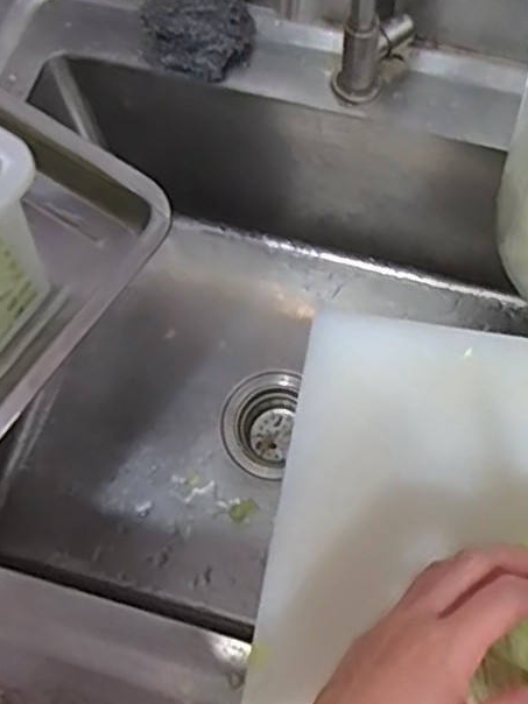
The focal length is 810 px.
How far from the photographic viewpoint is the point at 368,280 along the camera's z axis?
862 mm

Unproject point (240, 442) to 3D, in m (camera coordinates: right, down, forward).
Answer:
(-0.024, 0.092, 0.831)

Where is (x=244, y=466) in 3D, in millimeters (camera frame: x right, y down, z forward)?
(-20, 116, 821)

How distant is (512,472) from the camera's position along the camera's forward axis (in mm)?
521

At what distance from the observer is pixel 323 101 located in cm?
67.9

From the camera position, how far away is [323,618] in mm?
505

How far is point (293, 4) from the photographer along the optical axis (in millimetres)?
388

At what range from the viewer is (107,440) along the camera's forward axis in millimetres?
831

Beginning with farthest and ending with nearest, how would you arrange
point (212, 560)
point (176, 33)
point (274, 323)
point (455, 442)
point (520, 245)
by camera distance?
point (274, 323) > point (212, 560) > point (176, 33) > point (520, 245) > point (455, 442)

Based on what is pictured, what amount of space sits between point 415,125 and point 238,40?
162mm

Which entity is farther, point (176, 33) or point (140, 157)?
point (140, 157)

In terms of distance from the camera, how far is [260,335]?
86.6 centimetres

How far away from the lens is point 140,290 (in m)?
0.86

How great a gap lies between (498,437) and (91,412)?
17.91 inches

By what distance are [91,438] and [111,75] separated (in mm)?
353

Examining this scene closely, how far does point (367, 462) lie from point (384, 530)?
0.146 feet

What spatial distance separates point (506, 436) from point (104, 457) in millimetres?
440

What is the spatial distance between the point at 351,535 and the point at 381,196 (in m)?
0.37

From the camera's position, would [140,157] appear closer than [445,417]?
No

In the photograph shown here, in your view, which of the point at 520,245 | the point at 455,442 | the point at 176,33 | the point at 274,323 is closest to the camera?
the point at 455,442

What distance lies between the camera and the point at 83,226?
62.9 centimetres

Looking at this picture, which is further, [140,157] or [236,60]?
[140,157]

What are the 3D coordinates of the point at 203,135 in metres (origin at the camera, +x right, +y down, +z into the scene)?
(-0.059, -0.212, 0.794)
